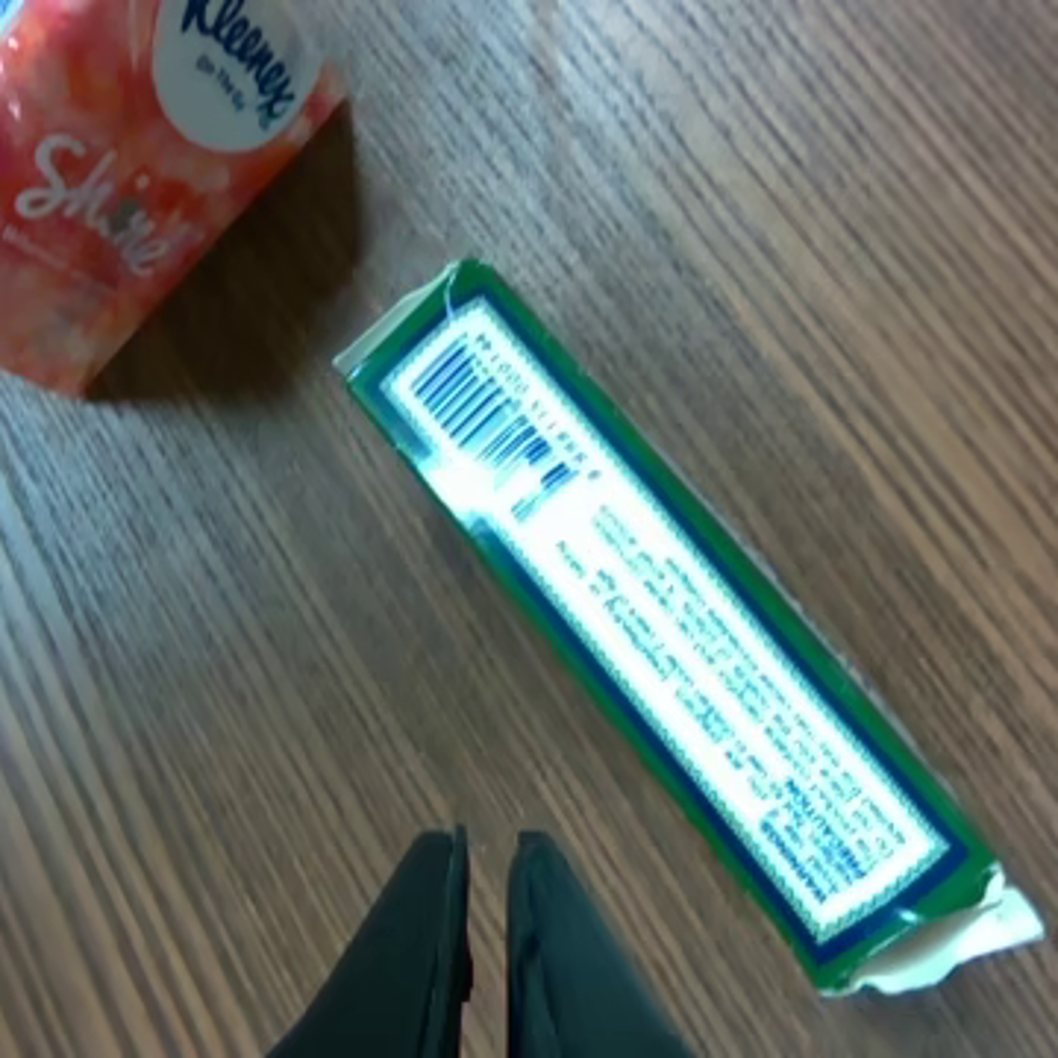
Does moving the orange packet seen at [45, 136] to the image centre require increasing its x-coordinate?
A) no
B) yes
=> B)
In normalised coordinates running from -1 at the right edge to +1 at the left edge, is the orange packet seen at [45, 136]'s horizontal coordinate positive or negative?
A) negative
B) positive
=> B)
